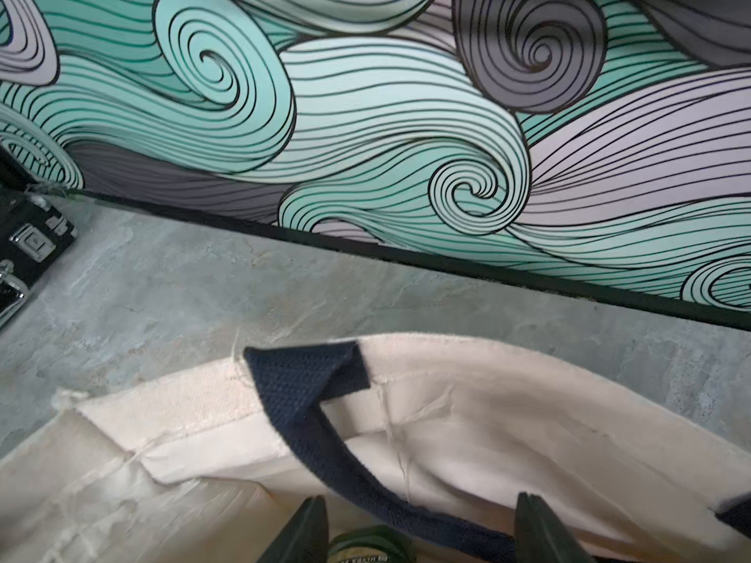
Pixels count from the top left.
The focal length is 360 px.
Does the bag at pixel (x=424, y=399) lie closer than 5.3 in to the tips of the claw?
yes

